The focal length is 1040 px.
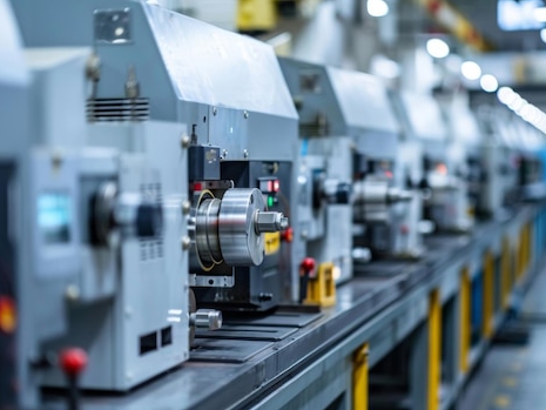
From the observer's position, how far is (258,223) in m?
2.66

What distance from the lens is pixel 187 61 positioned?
8.80 feet

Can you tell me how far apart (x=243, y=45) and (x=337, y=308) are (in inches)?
36.3

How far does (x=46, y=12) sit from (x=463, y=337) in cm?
429

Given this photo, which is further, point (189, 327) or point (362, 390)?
point (362, 390)

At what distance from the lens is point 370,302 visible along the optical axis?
3.75m

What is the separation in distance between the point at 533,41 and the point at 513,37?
18.5 inches

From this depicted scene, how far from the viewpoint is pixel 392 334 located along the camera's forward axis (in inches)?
161

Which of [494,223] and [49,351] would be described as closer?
[49,351]

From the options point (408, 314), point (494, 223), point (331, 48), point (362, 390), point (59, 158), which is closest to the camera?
point (59, 158)

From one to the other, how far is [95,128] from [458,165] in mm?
5709

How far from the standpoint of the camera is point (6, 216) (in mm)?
1587

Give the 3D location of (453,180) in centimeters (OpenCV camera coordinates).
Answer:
(113, -15, 646)

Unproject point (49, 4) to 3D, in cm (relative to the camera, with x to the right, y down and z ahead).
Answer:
(-53, -48, 248)

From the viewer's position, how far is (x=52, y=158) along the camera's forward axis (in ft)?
5.53

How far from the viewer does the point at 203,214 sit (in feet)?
8.57

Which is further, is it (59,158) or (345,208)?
(345,208)

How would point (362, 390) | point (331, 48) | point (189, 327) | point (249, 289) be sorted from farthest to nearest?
point (331, 48), point (362, 390), point (249, 289), point (189, 327)

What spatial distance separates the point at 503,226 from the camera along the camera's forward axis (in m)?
8.73

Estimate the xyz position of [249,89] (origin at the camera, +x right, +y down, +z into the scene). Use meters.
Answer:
(-0.07, -0.35, 3.14)

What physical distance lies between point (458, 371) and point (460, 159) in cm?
233

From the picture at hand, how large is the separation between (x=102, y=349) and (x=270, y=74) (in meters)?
1.59

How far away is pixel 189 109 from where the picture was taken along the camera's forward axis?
257cm
